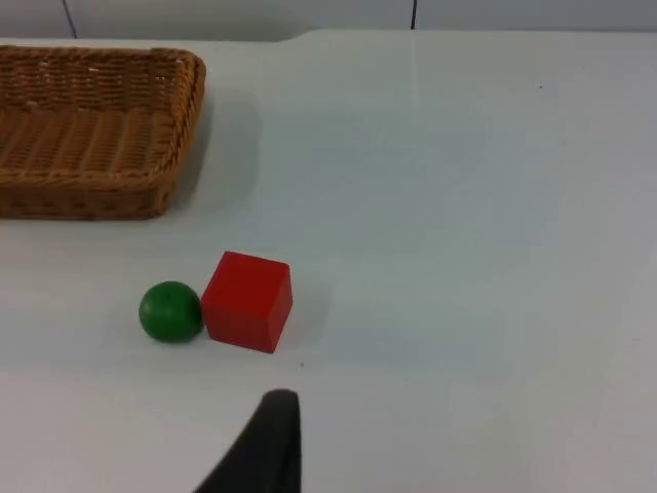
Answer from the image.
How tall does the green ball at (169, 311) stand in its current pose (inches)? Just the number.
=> 1.6
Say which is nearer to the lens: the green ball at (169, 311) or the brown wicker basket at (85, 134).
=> green ball
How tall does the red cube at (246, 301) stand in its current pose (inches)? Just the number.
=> 1.9
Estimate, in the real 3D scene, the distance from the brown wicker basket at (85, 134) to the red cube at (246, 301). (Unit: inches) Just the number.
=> 11.3
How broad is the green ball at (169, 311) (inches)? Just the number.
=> 1.6
